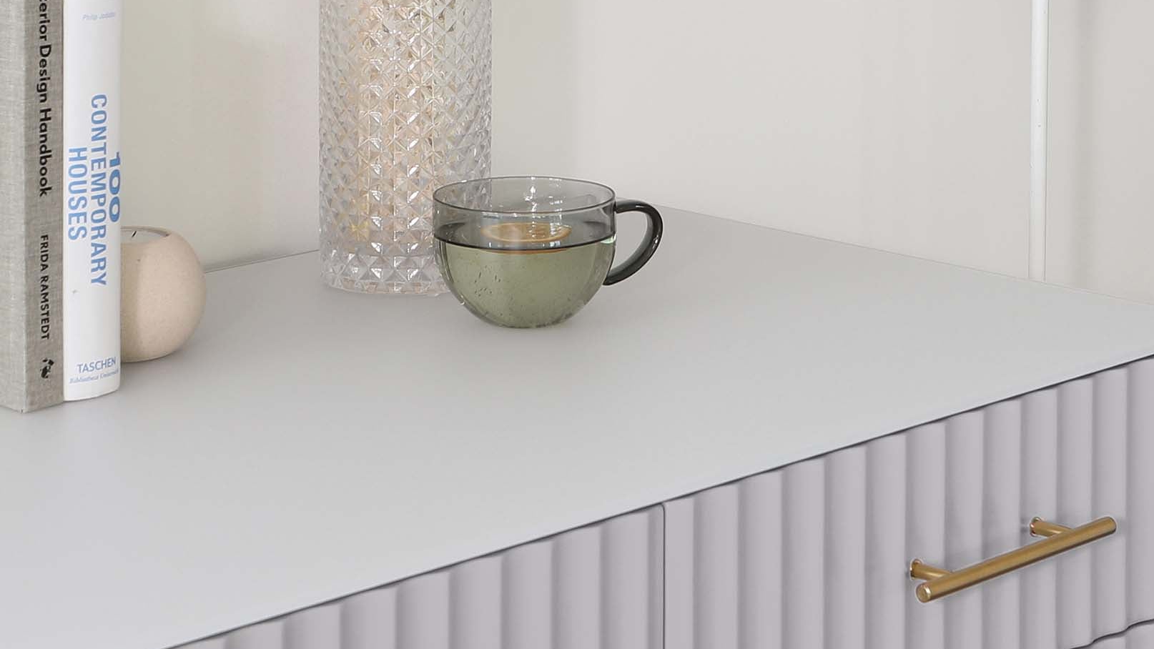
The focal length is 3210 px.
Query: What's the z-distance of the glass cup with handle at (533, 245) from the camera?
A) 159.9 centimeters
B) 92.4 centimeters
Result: A
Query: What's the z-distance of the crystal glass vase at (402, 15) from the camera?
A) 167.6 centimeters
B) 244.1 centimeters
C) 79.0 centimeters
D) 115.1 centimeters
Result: A
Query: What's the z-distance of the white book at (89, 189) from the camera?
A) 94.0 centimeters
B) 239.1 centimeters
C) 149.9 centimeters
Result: C
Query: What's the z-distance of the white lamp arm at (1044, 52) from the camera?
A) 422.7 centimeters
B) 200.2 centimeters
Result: B
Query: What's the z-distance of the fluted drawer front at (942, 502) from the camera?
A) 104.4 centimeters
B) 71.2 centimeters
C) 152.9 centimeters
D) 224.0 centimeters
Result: C
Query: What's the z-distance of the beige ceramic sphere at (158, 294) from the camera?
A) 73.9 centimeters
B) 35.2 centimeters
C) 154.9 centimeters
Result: C
